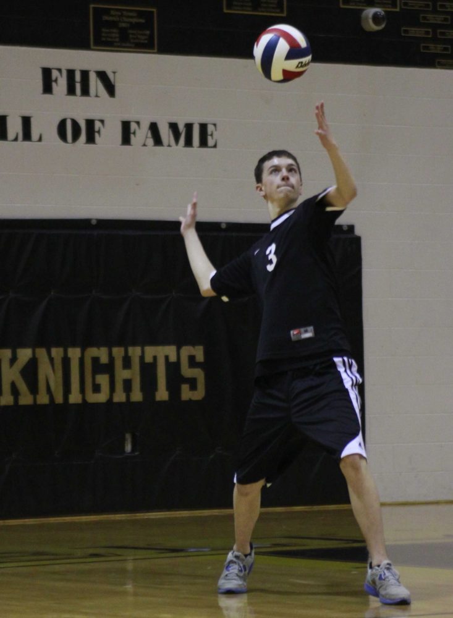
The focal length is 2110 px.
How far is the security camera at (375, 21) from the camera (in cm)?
1834.4
